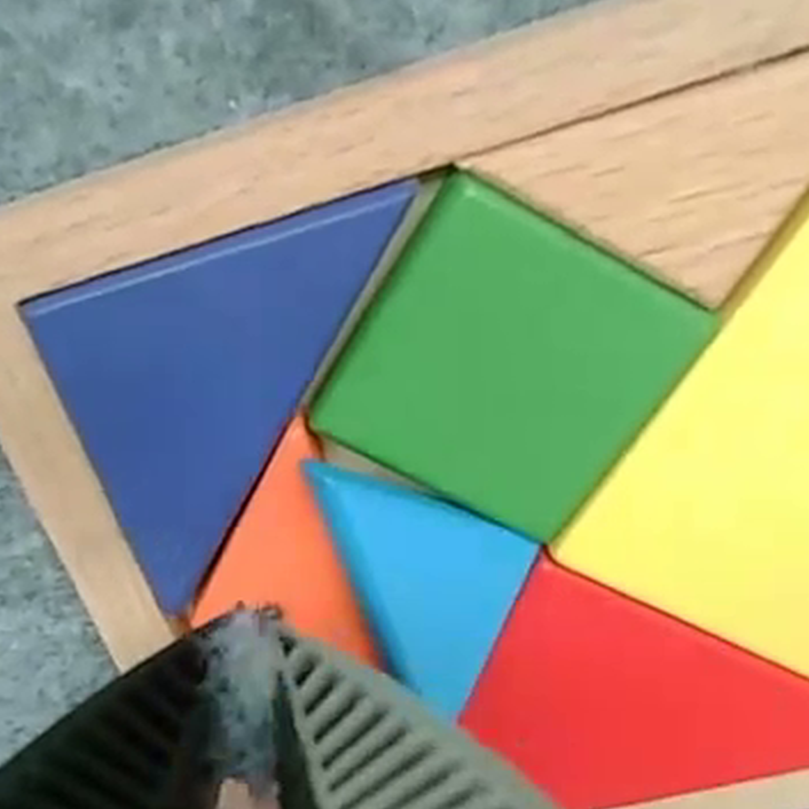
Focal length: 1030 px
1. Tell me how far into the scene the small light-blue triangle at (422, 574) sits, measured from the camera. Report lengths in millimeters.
136 mm.
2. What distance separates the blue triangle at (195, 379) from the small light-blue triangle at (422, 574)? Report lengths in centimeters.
4.0 cm.
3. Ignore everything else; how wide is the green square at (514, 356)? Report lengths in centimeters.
3.6 cm.
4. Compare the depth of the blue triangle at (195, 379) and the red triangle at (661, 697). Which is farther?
The red triangle.
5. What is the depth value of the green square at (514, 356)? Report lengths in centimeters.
12.1 cm.
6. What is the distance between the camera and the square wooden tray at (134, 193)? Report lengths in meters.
0.114 m.
